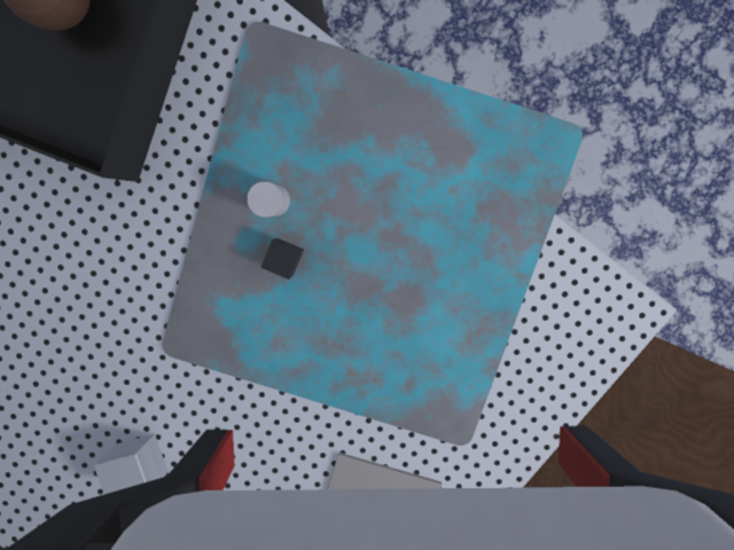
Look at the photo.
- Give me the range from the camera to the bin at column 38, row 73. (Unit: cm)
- 44.5 cm
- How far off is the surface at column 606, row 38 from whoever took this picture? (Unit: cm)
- 103.6 cm
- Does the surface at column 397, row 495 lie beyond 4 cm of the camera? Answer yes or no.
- yes
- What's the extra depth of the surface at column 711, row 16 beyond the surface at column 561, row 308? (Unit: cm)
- 55.4 cm
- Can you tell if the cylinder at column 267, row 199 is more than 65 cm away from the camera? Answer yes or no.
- no
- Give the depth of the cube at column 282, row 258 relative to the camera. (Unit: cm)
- 43.9 cm
